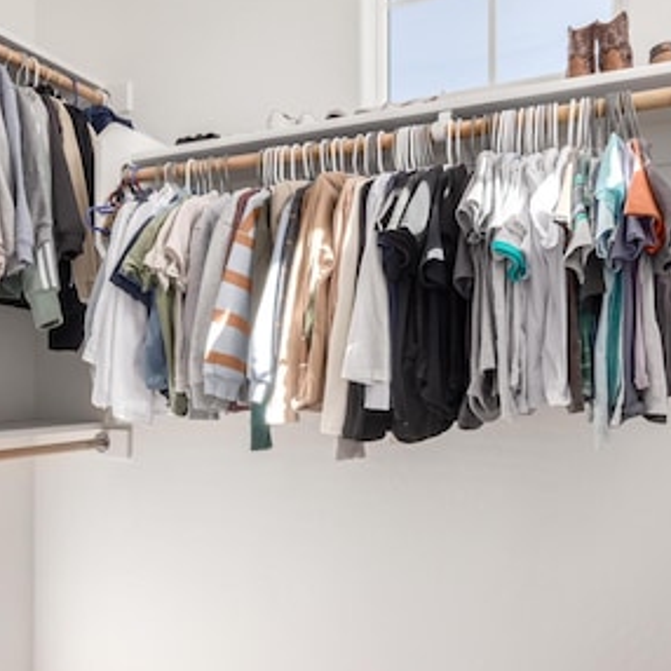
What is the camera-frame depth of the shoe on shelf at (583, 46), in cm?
147.3
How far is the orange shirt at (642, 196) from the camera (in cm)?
121.0
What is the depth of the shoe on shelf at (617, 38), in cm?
144.6
